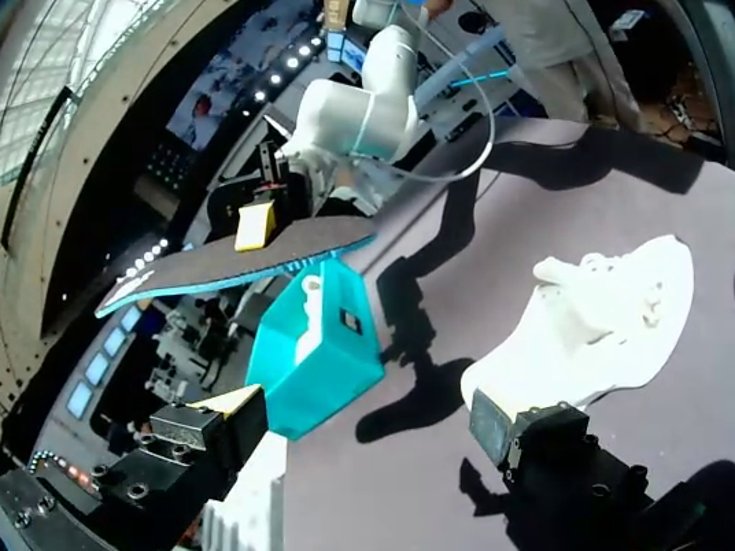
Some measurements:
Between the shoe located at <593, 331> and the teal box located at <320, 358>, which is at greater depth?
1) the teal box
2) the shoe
1)
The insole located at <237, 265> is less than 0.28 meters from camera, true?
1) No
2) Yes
2)
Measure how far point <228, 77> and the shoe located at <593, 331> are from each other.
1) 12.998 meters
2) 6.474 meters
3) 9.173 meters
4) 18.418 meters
2)
